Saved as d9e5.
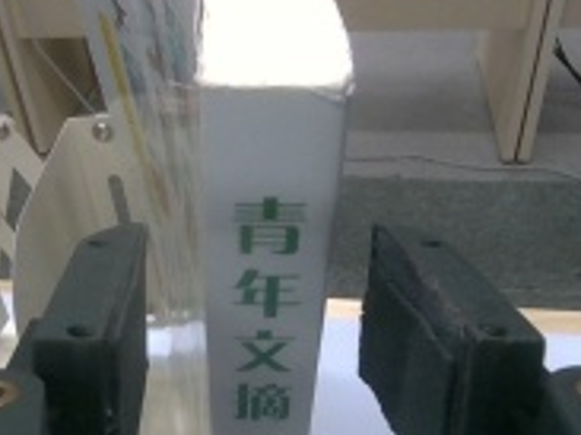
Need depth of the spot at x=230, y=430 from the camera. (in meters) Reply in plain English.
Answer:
It's roughly 0.111 meters from the lens.
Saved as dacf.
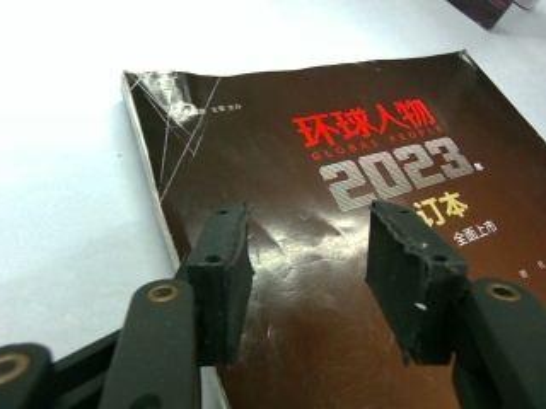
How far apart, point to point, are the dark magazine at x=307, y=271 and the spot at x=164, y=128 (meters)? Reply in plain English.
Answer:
Around 0.076 meters.
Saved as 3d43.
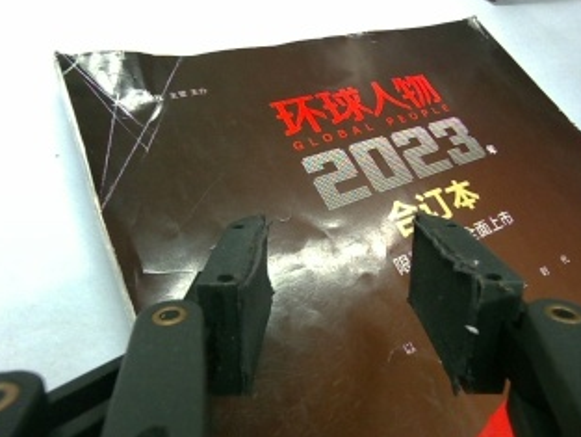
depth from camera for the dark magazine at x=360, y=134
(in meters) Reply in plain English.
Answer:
Approximately 0.154 meters.
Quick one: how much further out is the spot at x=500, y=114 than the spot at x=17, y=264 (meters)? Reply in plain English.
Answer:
My estimate is 0.068 meters.
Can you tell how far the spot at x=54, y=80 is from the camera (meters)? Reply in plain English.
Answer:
0.144 meters from the camera.
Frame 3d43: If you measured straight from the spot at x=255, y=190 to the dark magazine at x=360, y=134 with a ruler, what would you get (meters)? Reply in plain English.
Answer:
roughly 0.049 meters
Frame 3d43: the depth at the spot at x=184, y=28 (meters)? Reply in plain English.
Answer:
I'd estimate 0.172 meters.
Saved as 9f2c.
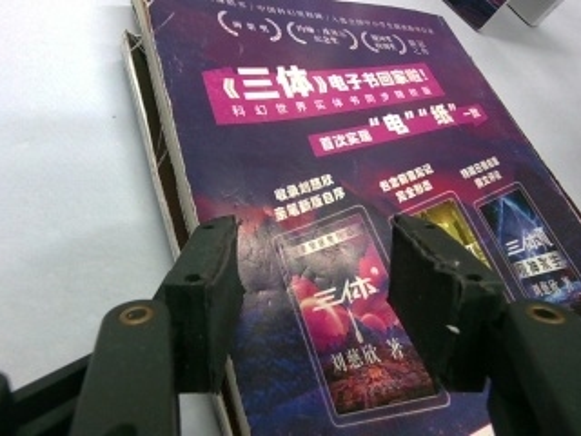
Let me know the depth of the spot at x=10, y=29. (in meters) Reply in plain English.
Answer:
I'd say 0.144 meters.
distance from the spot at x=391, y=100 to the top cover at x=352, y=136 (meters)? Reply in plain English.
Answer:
About 0.037 meters, straight-line.
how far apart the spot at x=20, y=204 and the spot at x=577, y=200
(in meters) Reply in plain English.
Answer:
Best guess: 0.274 meters.
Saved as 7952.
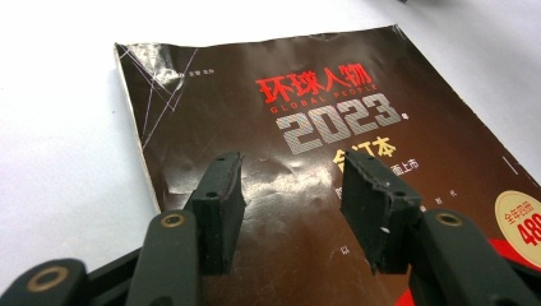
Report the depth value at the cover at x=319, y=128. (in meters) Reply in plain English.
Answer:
Around 0.150 meters.
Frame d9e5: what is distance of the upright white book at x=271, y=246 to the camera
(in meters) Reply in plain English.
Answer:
About 0.088 meters.
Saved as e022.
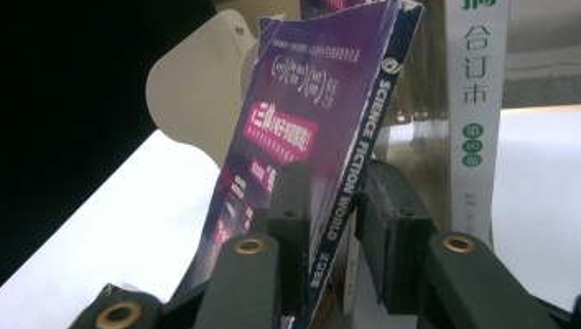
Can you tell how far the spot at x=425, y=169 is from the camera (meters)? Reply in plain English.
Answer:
About 0.305 meters.
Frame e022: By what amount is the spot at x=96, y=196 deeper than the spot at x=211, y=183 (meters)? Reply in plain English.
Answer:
Around 0.087 meters deeper.
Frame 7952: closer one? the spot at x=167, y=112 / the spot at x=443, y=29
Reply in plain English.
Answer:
I'd say the spot at x=167, y=112.
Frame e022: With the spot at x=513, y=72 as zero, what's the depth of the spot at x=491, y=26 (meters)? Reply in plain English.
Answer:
Around -1.327 meters, I think.
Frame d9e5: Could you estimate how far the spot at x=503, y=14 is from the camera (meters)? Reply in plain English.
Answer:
It's 1.480 meters away.
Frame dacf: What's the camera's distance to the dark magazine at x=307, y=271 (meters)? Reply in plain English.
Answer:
Estimated at 0.132 meters.
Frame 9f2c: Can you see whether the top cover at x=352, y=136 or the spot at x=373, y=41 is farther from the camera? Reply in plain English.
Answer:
The spot at x=373, y=41 is the more distant one.
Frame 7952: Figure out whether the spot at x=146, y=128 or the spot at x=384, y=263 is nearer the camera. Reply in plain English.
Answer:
The spot at x=384, y=263, it seems.
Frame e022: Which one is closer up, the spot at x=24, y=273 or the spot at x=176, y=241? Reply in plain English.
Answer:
That's the spot at x=176, y=241.
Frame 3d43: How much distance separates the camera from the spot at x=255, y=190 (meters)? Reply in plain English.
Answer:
The camera is 0.133 meters from the spot at x=255, y=190.
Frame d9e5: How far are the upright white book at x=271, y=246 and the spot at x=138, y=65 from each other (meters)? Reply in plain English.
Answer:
About 0.132 meters, straight-line.
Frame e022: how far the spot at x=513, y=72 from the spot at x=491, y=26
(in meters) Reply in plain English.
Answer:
It comes to 1.617 meters.
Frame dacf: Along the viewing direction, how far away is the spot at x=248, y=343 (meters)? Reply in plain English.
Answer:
I'd say 0.115 meters.
